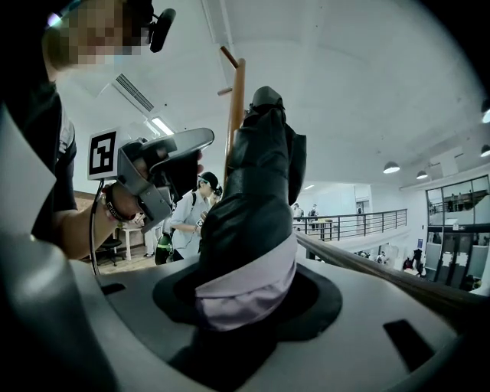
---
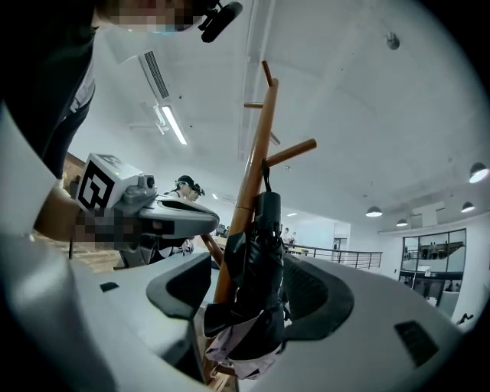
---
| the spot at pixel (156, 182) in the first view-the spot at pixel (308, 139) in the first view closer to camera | spot at pixel (156, 182) in the first view |
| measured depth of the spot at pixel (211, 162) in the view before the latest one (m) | 4.7 |
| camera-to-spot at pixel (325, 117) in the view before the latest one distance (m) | 2.3 |
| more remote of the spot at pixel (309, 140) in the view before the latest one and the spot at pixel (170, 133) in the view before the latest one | spot at pixel (309, 140) in the view before the latest one |
